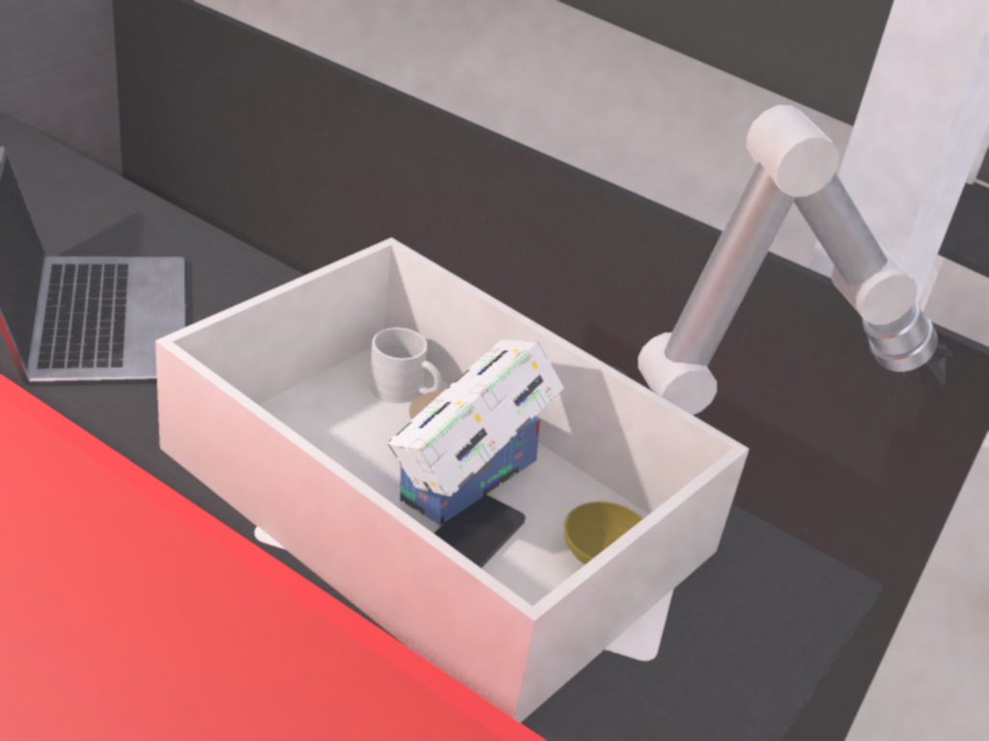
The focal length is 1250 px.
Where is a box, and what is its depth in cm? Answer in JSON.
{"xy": [475, 416], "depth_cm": 147.5}
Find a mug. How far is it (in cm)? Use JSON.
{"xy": [400, 372], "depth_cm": 170.6}
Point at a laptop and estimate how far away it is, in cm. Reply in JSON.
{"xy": [81, 304], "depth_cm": 181.4}
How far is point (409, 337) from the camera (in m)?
1.756
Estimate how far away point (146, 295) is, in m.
1.854
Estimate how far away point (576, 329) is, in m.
2.087
